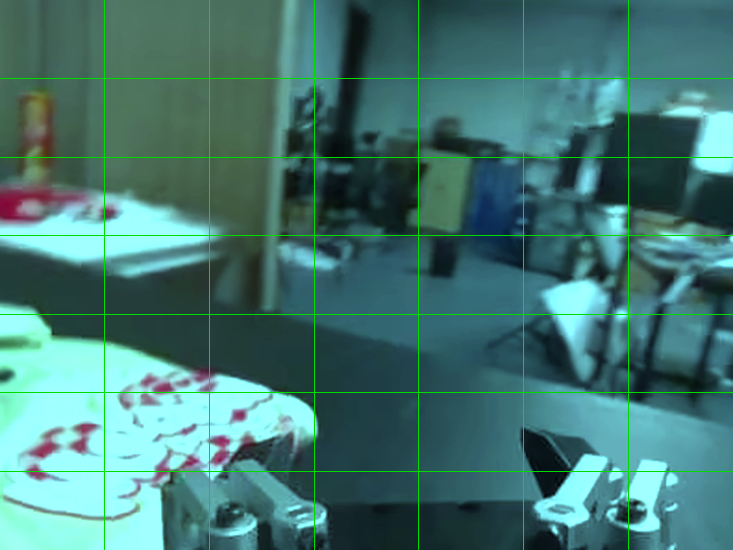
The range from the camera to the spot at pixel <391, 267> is 5.47 m.
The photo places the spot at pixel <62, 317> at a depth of 0.57 m.
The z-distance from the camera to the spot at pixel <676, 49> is 7.11 m.
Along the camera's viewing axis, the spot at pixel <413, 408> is 0.48 m out.
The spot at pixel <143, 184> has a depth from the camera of 1.63 m.
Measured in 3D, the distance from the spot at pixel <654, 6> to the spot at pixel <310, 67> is 4.14 m.
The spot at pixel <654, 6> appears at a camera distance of 7.22 m.
